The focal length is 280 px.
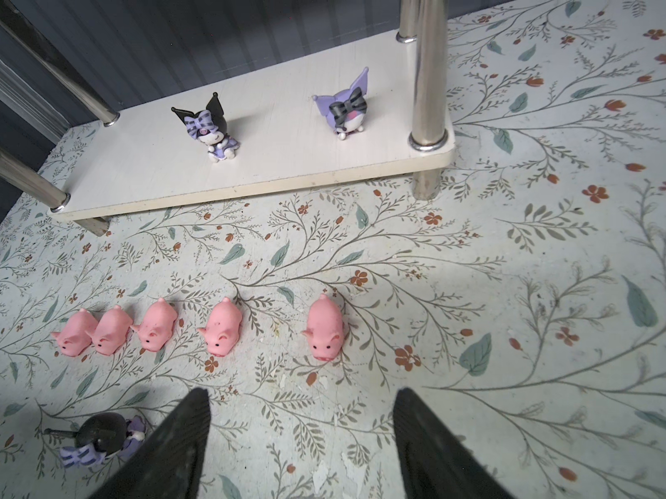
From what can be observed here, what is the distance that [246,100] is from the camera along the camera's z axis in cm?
34.3

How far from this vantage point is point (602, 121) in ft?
0.967

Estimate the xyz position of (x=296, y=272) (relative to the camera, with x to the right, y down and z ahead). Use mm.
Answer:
(-40, 22, 289)

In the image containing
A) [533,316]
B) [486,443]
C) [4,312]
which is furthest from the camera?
[4,312]

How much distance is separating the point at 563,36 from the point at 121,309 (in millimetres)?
610

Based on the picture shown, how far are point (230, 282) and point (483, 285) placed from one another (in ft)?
0.796

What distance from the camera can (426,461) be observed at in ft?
0.250

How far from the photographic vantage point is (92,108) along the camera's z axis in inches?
15.24

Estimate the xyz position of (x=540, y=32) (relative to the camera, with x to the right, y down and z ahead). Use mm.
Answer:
(252, -250, 370)

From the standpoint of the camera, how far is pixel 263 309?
0.912 ft

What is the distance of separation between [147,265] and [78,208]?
0.109 meters

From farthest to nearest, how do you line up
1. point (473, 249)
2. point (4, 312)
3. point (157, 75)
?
point (157, 75)
point (4, 312)
point (473, 249)

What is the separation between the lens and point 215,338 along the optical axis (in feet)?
0.808

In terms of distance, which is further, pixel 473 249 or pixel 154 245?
pixel 154 245

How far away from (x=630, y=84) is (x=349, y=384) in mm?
383

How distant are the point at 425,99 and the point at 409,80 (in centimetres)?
9.9

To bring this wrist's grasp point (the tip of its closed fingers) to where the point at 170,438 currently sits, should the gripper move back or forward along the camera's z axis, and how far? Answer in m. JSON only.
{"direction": "back", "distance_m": 0.027}

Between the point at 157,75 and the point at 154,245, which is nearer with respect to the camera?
the point at 154,245

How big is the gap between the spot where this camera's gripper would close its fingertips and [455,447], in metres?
0.047

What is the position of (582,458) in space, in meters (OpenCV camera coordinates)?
(0.147, 0.117, 0.189)

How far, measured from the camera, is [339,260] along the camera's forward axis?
285 millimetres

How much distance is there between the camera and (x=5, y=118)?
1.775 feet

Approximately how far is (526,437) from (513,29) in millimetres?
438

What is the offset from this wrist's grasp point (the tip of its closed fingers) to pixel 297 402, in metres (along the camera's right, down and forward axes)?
(-0.019, 0.070, 0.138)

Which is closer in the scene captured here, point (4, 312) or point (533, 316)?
point (533, 316)

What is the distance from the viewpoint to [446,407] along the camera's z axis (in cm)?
21.3

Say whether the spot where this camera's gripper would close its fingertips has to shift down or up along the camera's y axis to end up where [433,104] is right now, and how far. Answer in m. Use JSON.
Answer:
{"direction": "up", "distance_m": 0.147}
